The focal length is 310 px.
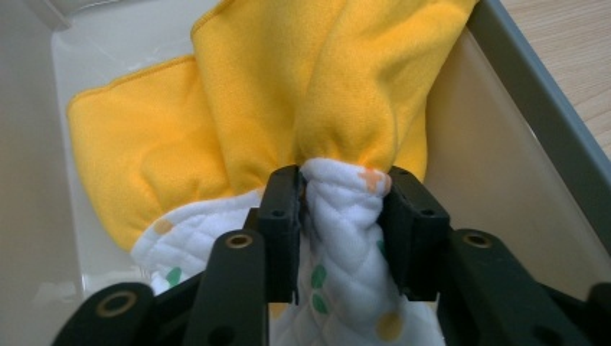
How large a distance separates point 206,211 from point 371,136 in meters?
0.06

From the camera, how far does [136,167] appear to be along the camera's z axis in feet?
0.42

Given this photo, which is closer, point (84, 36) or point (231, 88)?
point (231, 88)

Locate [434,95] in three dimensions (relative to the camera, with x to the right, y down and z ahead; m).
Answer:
(0.054, -0.033, 0.131)

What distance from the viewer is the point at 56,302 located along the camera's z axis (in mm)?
133

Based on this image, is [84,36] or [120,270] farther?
[84,36]

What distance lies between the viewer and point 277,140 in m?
0.10

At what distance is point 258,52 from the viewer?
10.2 centimetres

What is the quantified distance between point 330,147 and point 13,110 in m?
0.16

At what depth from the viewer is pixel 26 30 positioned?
17.0cm

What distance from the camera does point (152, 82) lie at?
5.62 inches

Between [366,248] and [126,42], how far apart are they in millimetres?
200

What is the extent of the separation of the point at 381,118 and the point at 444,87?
64mm

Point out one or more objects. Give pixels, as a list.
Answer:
- yellow cloth [288,92]

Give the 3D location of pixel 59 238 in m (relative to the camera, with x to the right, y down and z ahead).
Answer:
(-0.115, 0.030, 0.145)

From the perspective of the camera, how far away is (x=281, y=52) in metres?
0.10

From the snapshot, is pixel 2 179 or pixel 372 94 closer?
pixel 372 94

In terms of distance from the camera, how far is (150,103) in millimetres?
141
